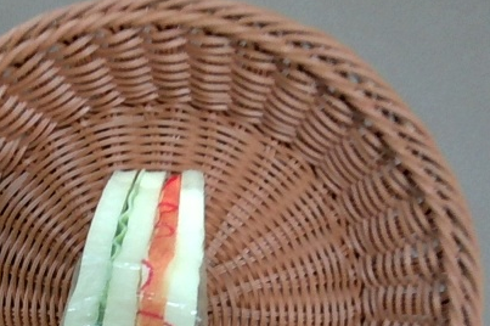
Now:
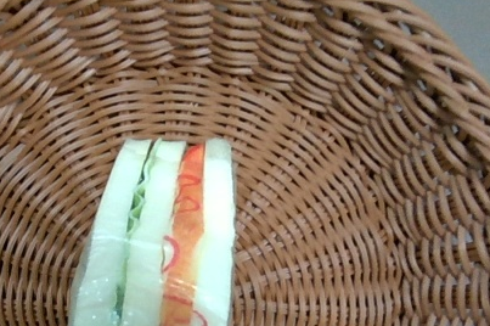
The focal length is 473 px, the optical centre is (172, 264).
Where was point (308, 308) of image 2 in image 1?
[277, 314]
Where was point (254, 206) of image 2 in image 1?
[229, 225]
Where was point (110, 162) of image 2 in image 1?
[101, 188]
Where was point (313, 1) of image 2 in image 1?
[273, 55]
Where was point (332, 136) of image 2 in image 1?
[298, 163]
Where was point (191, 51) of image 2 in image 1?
[173, 91]
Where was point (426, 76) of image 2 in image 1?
[369, 118]
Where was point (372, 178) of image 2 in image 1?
[334, 199]
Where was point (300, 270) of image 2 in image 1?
[270, 281]
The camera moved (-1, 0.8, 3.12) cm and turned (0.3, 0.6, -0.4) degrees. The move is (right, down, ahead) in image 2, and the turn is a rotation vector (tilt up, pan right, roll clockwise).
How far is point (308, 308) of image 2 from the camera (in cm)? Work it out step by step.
Same point in image 1: (277, 314)
Lens distortion: small
Corrected for the turn = (277, 314) rotated by (-0.3, -0.6, 0.4) degrees = (272, 317)
Disparity in x = 272 − 308 = -36 px
Pixels from centre = 272 − 172 = 100 px
Depth = (focal length × move right − pixels from centre × move ahead) ÷ disparity = (473 × (-1) − 100 × 3.12) ÷ (-36) = (-473 − 312) ÷ (-36) = -785 ÷ (-36) = 21.8 cm
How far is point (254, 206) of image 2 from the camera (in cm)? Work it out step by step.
Same point in image 1: (229, 225)
Lens distortion: small
Corrected for the turn = (229, 225) rotated by (-0.3, -0.6, 0.4) degrees = (224, 228)
Disparity in x = 224 − 254 = -30 px
Pixels from centre = 224 − 172 = 52 px
Depth = (focal length × move right − pixels from centre × move ahead) ÷ disparity = (473 × (-1) − 52 × 3.12) ÷ (-30) = (-473 − 162.24) ÷ (-30) = -635.24 ÷ (-30) = 21.2 cm
